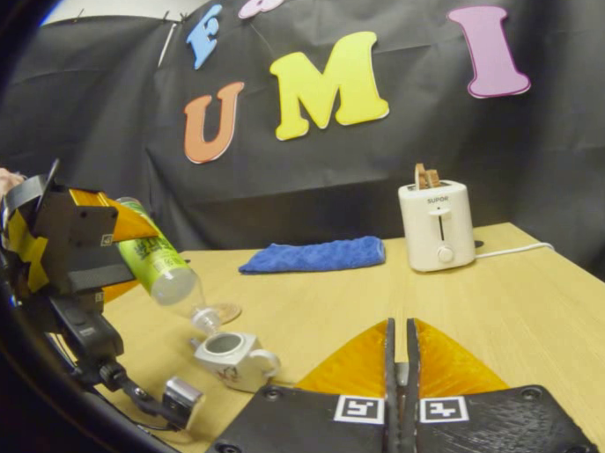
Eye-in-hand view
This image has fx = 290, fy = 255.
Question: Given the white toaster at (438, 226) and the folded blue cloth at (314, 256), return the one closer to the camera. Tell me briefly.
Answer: Should be the white toaster.

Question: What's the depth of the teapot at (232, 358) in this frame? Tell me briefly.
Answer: Maybe 223 mm.

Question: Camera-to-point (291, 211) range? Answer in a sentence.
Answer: That's 829 mm.

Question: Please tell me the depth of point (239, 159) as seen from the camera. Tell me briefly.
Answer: Looks like 903 mm.

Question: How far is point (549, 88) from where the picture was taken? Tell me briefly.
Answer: Roughly 378 mm.

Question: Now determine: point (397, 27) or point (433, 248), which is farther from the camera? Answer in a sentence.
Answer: Point (397, 27) is farther.

